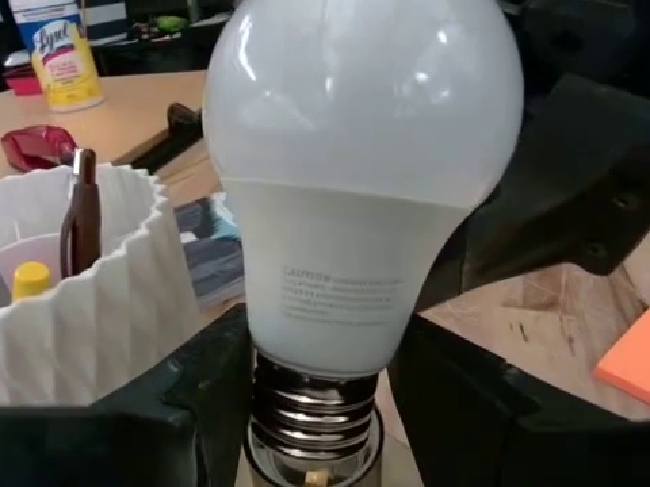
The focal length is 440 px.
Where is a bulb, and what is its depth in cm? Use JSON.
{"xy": [363, 107], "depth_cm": 6.2}
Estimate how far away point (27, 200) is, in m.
0.201
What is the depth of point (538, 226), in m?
0.106
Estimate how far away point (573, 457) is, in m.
0.046
